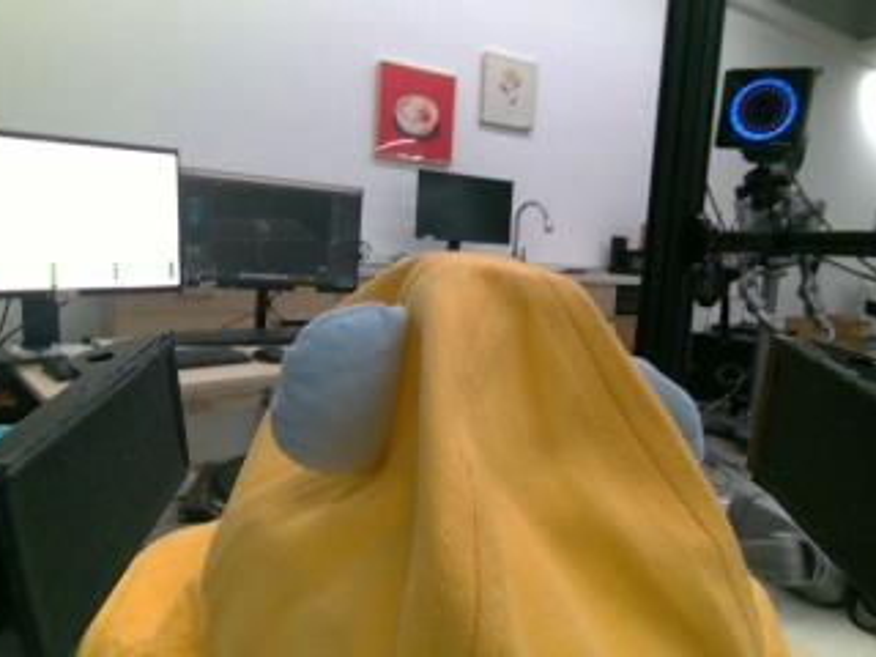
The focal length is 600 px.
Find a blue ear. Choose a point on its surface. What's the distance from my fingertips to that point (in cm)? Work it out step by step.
Where the fingertips would meet: pixel (458, 367), depth ≈ 11.4 cm
Blue ear: pixel (332, 406), depth ≈ 12.7 cm
Forward = object depth - fingertip depth = 12.7 - 11.4 = 1.3 cm
Right of the fingertips ≈ -2.6 cm
Down from the fingertips ≈ 0.9 cm
Straight-line distance = √(forward² + right² + down²) = √(1.3² + (-2.6)² + 0.9²) = 3.0 cm
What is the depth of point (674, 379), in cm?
119.9
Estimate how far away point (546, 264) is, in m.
3.825
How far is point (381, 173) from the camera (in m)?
3.212
